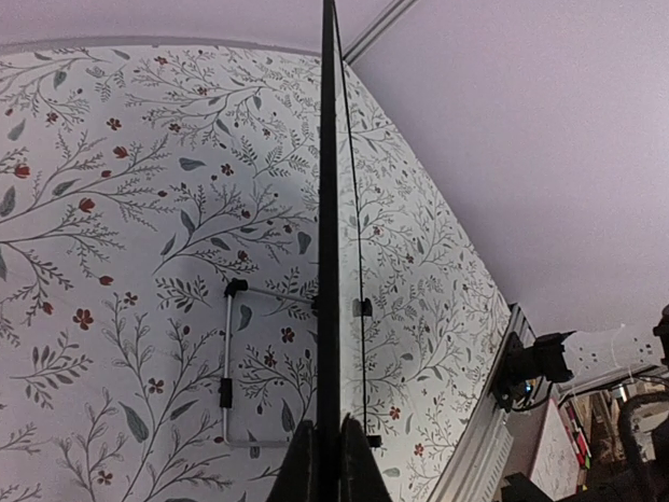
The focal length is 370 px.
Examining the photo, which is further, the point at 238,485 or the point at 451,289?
the point at 451,289

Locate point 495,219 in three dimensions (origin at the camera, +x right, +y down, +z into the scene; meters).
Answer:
(0.357, -0.070, 0.764)

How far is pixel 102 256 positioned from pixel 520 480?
36.2 cm

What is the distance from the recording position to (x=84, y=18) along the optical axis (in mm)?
324

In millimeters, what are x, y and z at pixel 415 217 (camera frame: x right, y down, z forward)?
(145, -61, 647)

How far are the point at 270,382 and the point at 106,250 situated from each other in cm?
19.3

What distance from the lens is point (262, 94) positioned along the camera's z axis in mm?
519

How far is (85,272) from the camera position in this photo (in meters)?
0.257

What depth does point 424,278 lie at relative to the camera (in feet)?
1.892

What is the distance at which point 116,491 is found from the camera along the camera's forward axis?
0.646 ft

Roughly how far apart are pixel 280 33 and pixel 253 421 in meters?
0.645

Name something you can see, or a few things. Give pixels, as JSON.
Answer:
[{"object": "thin wire stand", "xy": [225, 393]}]

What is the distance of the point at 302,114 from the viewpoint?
560mm

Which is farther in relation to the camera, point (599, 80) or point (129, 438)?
point (599, 80)

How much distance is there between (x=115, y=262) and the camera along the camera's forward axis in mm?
279

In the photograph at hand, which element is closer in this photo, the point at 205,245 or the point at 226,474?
the point at 226,474

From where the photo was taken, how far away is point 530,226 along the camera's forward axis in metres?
0.721

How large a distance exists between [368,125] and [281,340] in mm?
491
